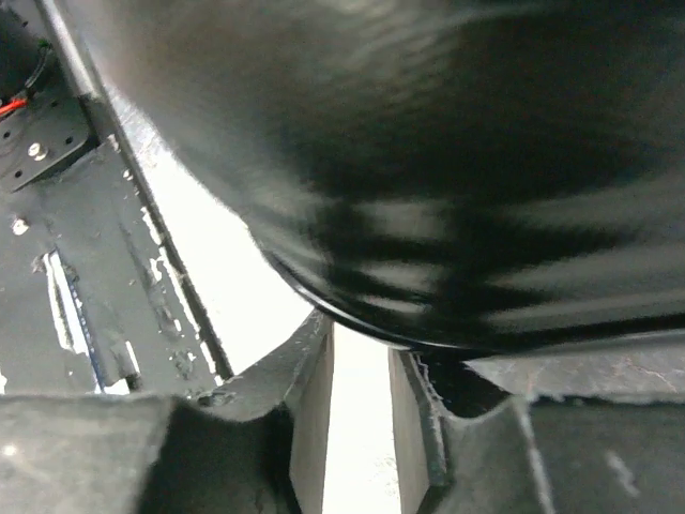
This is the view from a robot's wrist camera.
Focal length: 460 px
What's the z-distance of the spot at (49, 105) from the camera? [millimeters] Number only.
336
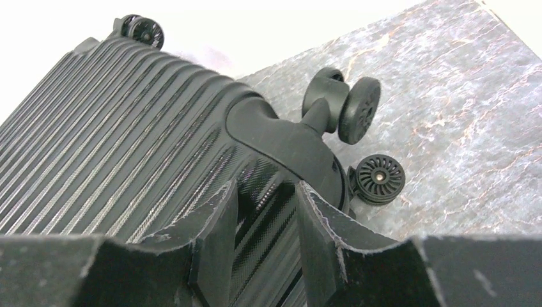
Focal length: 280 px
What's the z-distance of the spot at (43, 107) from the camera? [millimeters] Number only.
327
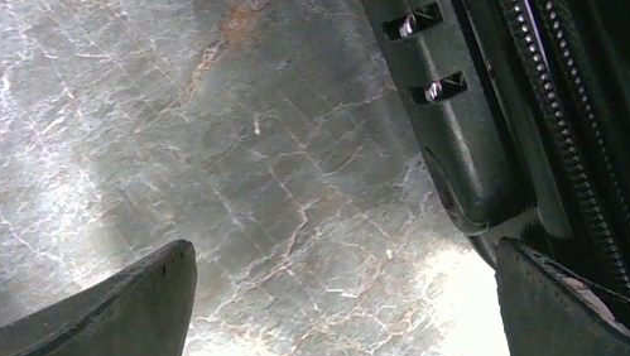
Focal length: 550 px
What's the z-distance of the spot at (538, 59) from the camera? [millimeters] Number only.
124
